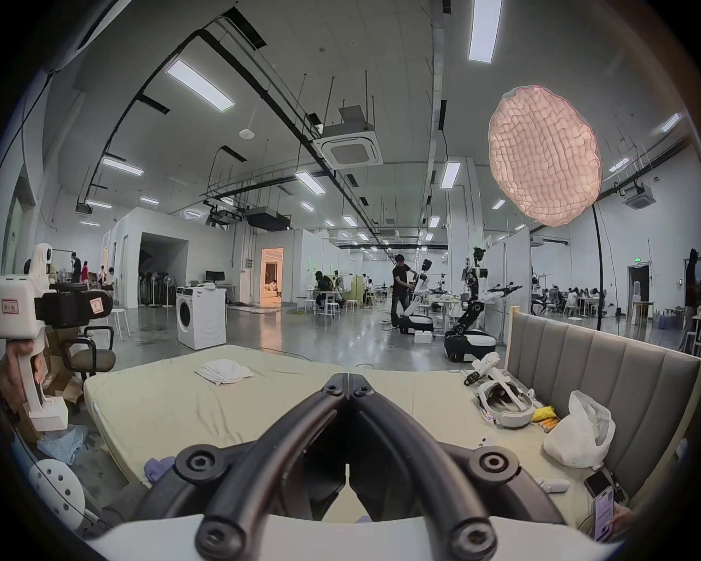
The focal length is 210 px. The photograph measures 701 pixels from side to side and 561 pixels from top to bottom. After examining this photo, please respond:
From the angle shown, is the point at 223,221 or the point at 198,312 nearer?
the point at 198,312

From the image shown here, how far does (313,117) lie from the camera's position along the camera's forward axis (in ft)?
14.244

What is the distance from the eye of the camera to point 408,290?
4567 millimetres

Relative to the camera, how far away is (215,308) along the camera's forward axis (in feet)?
8.494

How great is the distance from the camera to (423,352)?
2922mm

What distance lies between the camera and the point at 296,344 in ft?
10.864

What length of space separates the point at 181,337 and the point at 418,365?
10.931 feet

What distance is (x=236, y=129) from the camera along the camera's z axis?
172.95 inches

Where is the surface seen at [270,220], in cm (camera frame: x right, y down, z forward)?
(-286.2, -216.9, 708.0)

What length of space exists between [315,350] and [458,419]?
2.651m

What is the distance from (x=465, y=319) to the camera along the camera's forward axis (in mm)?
2565

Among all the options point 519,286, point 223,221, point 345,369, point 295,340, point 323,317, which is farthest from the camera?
point 223,221

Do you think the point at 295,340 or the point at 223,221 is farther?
the point at 223,221

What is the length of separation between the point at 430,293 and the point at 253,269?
6.569 m

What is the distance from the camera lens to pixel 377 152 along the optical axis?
10.618ft

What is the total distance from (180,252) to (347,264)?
20.525 ft

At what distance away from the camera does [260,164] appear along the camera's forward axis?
632.1 cm

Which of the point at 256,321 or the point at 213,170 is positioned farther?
the point at 213,170

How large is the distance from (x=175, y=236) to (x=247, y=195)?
314.4cm

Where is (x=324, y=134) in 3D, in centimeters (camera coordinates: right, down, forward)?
(-42.1, -238.9, 294.6)

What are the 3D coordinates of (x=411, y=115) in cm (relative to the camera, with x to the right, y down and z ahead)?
(149.9, -407.1, 407.2)

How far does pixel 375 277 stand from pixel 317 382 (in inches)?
272.85

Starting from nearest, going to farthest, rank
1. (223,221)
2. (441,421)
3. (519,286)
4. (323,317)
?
(441,421) → (519,286) → (323,317) → (223,221)
